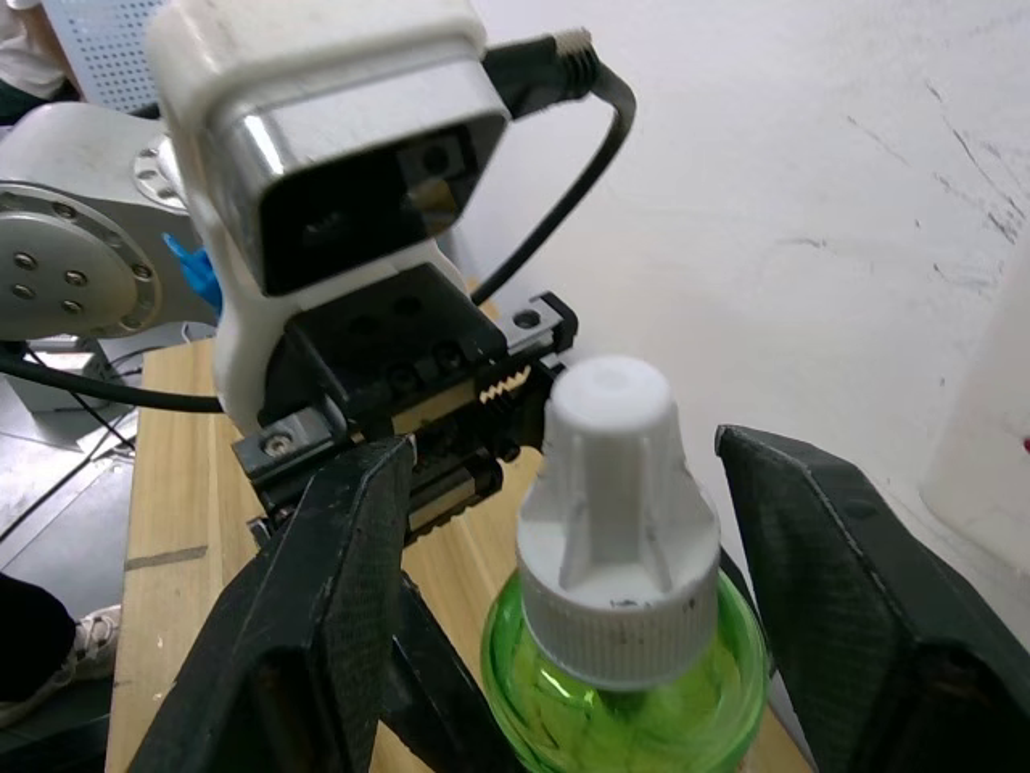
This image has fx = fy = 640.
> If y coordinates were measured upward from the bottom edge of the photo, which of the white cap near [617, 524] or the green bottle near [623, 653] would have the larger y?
the white cap
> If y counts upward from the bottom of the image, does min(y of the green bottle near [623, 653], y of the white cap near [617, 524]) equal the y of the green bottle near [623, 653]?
yes
